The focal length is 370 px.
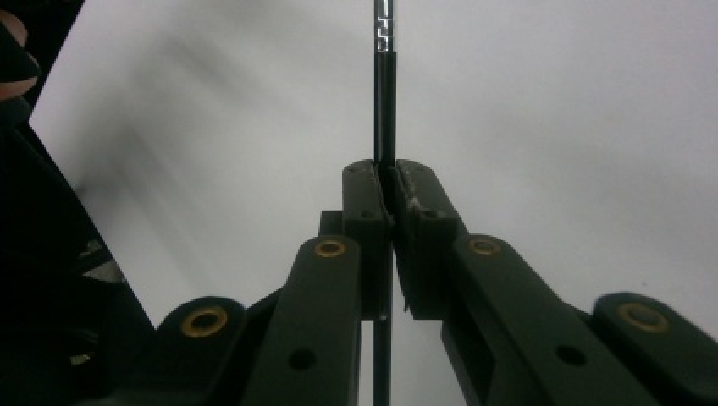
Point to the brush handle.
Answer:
[383,26]

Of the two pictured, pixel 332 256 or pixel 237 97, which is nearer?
pixel 332 256

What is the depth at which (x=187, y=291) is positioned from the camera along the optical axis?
23.4cm

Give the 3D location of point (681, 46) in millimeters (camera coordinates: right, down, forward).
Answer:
(112, -54, 127)

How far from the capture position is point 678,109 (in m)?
0.12

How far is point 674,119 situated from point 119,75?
0.40m

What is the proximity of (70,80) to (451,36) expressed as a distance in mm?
414

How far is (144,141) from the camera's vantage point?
0.29 meters

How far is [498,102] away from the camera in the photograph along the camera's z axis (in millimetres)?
155

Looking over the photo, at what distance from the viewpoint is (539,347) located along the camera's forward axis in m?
0.05

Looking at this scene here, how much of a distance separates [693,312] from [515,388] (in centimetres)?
10.5

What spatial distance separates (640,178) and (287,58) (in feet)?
0.62

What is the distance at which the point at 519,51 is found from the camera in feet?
0.51

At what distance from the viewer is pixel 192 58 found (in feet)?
0.91

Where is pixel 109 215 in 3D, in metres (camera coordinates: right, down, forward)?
(-0.203, 0.011, 0.298)

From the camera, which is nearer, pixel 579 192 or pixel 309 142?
pixel 579 192

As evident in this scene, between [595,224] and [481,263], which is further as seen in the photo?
[595,224]

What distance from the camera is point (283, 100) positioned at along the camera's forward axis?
0.723 feet
